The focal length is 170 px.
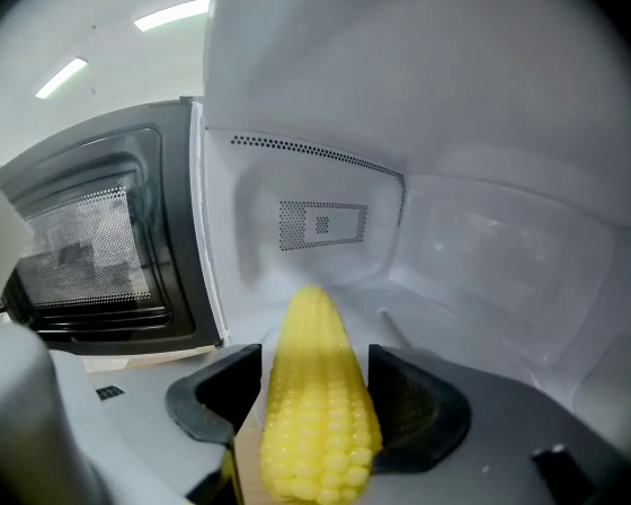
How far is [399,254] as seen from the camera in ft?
0.860

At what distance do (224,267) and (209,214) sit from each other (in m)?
0.046

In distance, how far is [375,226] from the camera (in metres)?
0.250

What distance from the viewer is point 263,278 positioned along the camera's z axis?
16.5cm

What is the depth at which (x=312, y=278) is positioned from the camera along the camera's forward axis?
21.0 centimetres

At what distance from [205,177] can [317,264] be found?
153mm

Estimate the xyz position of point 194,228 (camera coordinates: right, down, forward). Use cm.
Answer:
(-9.7, -2.1, 12.0)

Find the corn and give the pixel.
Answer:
[316,412]

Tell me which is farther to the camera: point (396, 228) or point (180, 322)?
point (396, 228)

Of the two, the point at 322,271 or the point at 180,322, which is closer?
the point at 180,322

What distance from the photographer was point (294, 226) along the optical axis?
0.600 feet

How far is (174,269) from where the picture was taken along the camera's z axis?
0.401 ft

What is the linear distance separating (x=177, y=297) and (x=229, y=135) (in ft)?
0.478

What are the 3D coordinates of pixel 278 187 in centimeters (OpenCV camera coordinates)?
(-3.3, -6.0, 15.0)

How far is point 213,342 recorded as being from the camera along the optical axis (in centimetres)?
15.8

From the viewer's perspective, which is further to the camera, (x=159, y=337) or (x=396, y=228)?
(x=396, y=228)

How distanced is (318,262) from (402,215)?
0.157 metres

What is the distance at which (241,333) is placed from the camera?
0.154 metres
